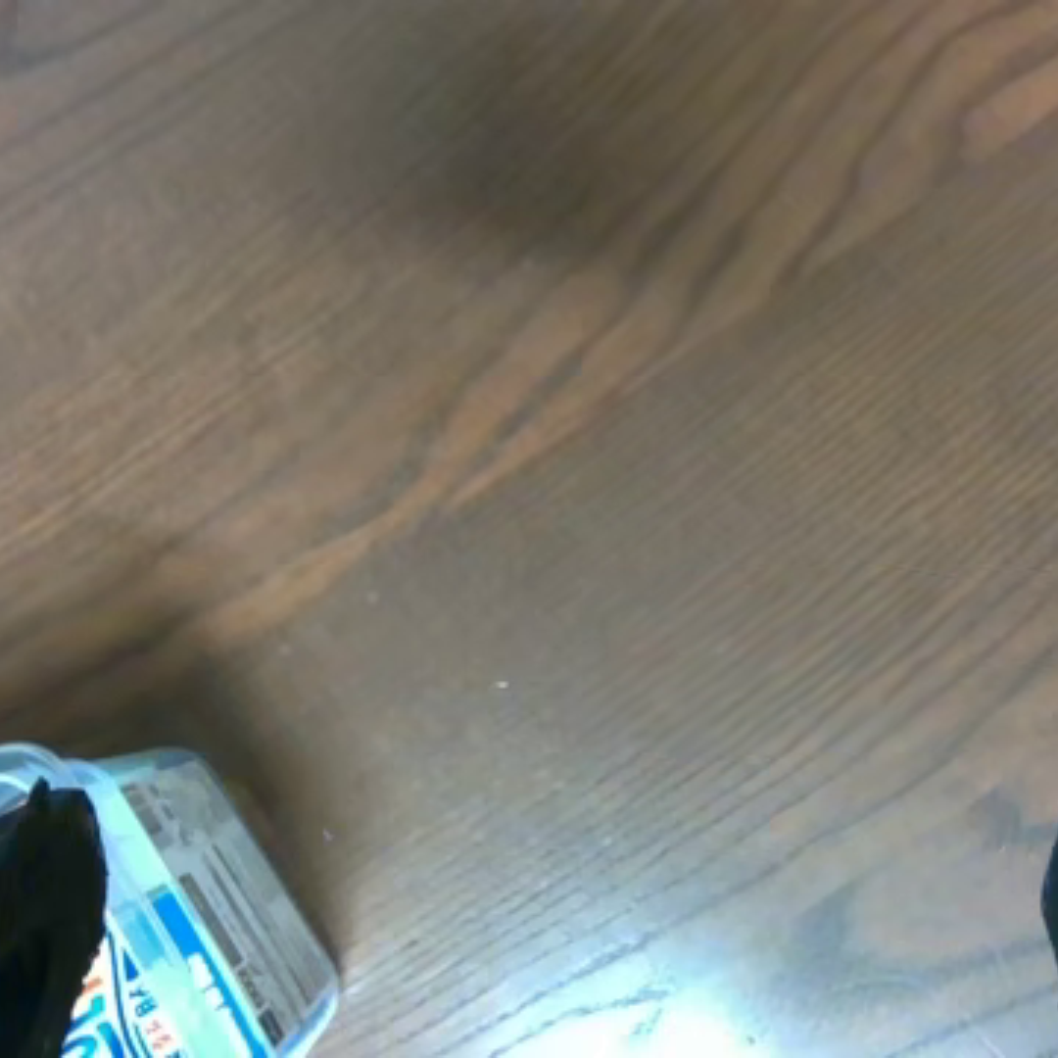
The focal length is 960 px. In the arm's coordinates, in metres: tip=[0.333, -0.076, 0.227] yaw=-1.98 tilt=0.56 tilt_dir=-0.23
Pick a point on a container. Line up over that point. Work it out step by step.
Container: pixel (213, 983)
Going straight down, the gripper lands at: (653, 709)
Error right in the picture: about -0.124 m
Error up in the picture: about -0.076 m
Picture right, in the arm's axes = (cos(yaw), sin(yaw)) = (cos(-1.98), sin(-1.98)) = (-0.398, -0.917)
Picture up, in the arm's axes = (-sin(yaw), cos(yaw)) = (0.917, -0.398)
Move = error right * picture right + error up * picture up = -0.124 * (-0.398, -0.917) + (-0.076) * (0.917, -0.398) = (-0.020, 0.144) m
Goal = tip + move = (0.333, -0.076) + (-0.020, 0.144) = (0.313, 0.068) m
Distance to move = sqrt((-0.020)^2 + 0.144^2) = 0.145 m
Lined up to begin with (within 0.02 m)? 0.145 >= 0.02, so no
